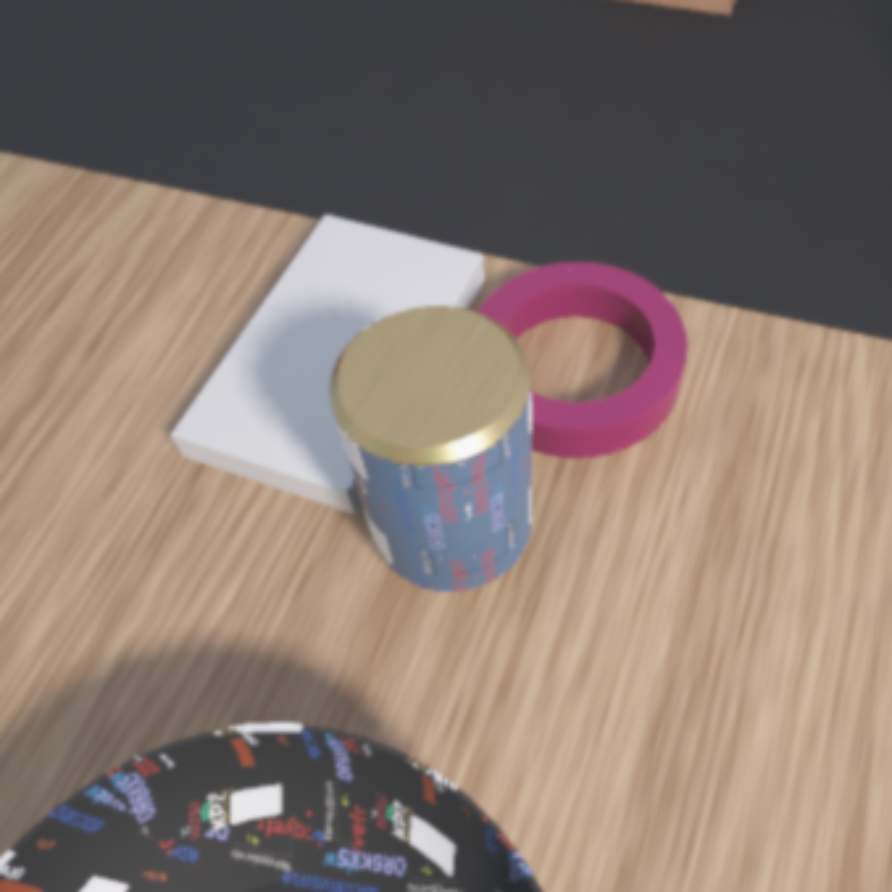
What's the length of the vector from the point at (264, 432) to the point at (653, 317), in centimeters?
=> 20
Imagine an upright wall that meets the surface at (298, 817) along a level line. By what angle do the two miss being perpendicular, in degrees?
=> 48
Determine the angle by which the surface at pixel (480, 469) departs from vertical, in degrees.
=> 0
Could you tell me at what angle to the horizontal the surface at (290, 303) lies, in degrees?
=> 0
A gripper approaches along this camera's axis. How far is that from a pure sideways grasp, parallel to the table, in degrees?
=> 54
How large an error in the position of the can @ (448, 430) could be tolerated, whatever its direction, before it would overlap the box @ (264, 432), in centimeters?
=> 1
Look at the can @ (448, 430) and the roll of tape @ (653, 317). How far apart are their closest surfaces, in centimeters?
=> 2
